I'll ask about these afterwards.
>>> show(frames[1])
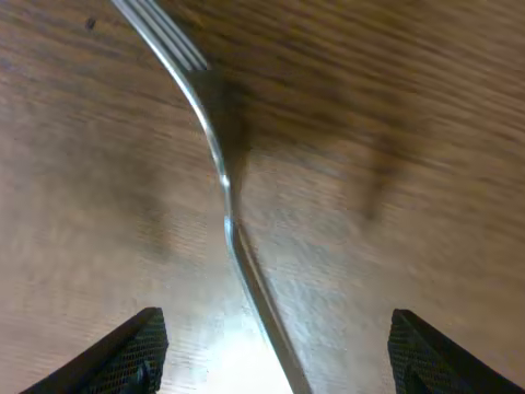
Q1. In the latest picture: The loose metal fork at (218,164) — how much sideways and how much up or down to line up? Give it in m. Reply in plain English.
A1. Move the gripper 0.017 metres left and 0.035 metres up.

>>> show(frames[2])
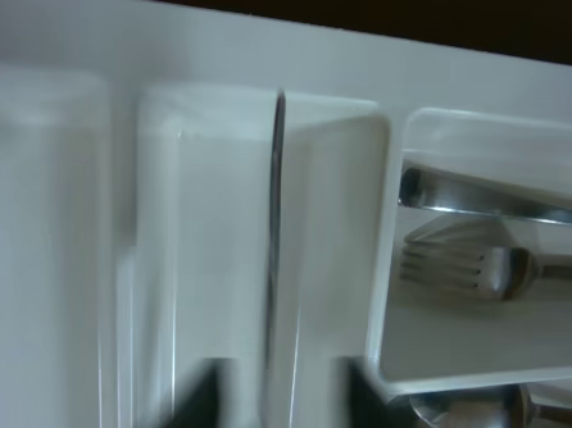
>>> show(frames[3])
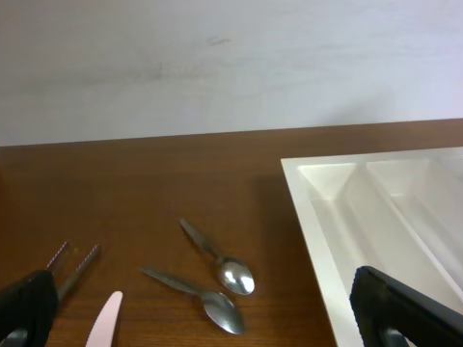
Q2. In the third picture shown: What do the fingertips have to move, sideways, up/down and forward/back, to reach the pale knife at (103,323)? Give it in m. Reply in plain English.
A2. 0.090 metres left, 0.165 metres down and 0.117 metres forward in the gripper frame.

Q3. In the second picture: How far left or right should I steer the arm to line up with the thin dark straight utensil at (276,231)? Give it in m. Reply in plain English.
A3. Should be 0.004 metres left.

